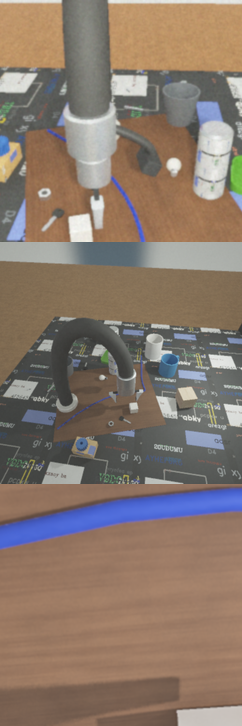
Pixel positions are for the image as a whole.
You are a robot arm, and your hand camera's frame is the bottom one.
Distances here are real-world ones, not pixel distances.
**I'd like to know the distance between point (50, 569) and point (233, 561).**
Around 2.3 inches

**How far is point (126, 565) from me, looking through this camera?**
Around 4.3 inches

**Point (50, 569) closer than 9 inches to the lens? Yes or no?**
Yes

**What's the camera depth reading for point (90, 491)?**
Around 4.0 inches

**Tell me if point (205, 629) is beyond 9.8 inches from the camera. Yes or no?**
No

